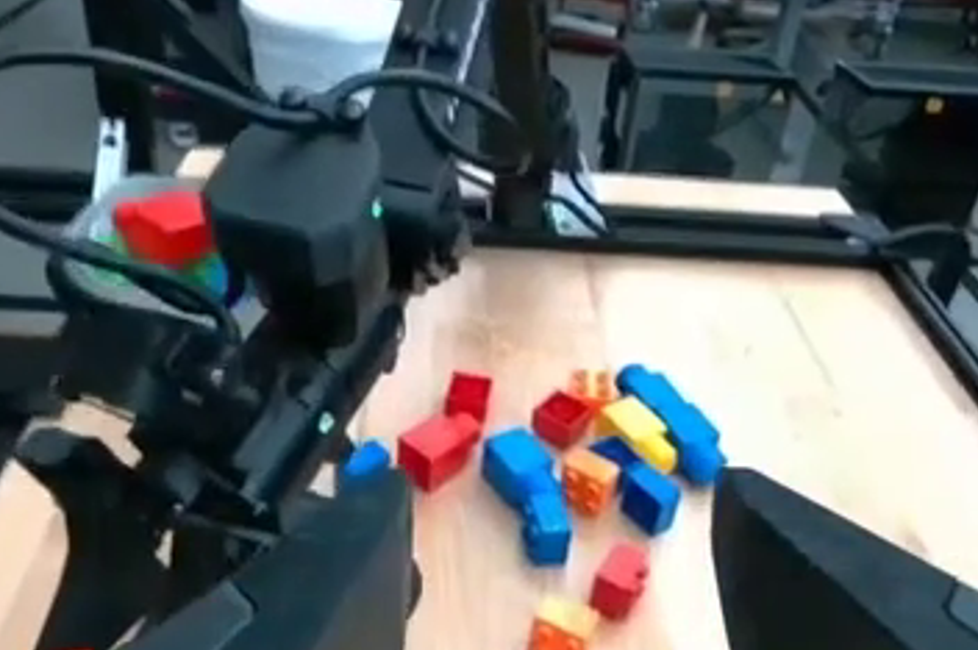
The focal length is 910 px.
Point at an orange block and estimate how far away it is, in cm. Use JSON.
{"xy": [593, 470], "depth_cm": 58.8}
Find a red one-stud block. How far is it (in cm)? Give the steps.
Location: (623, 573)
Endpoints: (603, 616), (637, 546)
Span in the image = sqrt((637 - 603)^2 + (616 - 546)^2) = 78 px
Physical span: about 4.5 cm
Depth = focal length * physical span / span in the image = 910 * 4.5 / 78 = 52.5 cm
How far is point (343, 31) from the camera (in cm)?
229.4
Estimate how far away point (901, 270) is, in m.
0.868
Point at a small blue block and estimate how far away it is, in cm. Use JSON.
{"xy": [648, 490], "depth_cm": 57.4}
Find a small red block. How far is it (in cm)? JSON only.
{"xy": [562, 412], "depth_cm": 64.7}
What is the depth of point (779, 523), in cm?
8.8
